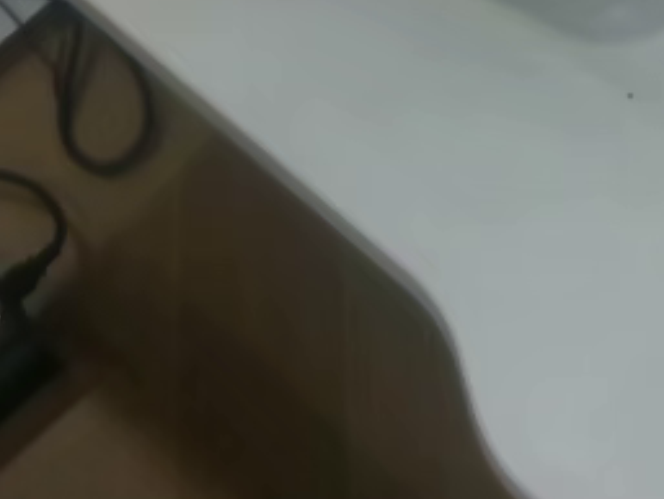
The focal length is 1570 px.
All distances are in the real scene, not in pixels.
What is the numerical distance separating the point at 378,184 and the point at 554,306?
0.202ft

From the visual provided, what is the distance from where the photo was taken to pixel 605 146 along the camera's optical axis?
1.485ft

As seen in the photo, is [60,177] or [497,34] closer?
[497,34]

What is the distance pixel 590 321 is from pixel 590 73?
7.7cm

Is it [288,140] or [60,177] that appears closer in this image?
[288,140]

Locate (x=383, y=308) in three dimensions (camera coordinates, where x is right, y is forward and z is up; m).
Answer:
(0.041, 1.254, -0.047)

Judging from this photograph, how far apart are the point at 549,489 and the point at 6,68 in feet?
3.341

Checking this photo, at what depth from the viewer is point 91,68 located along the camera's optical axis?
1352 mm

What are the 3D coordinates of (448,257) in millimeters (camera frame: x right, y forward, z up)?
(33, 444, -2)

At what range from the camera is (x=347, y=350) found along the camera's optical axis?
124.2cm

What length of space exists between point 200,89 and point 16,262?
33.67 inches

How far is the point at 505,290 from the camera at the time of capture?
439 mm

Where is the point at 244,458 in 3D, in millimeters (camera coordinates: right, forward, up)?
(-66, 1222, -158)

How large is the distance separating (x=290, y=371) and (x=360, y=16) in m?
0.789

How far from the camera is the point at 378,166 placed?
45.4 cm

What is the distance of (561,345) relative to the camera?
0.433m

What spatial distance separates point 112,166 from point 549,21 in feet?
2.909

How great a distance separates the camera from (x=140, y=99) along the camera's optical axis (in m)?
1.337

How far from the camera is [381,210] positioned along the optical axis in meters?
0.449

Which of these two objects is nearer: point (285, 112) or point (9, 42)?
point (285, 112)

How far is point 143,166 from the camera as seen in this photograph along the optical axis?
4.317ft
